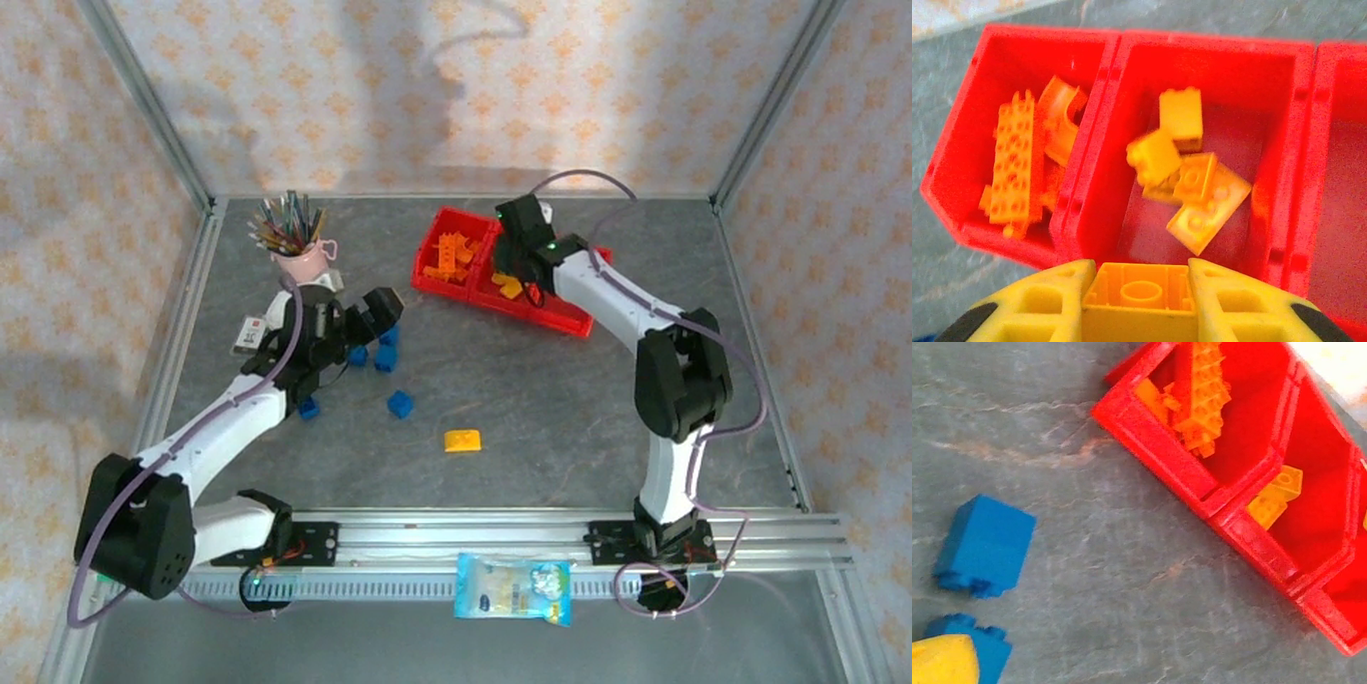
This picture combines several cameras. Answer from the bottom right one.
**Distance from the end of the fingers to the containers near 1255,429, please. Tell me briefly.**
About 26.8 cm straight-line.

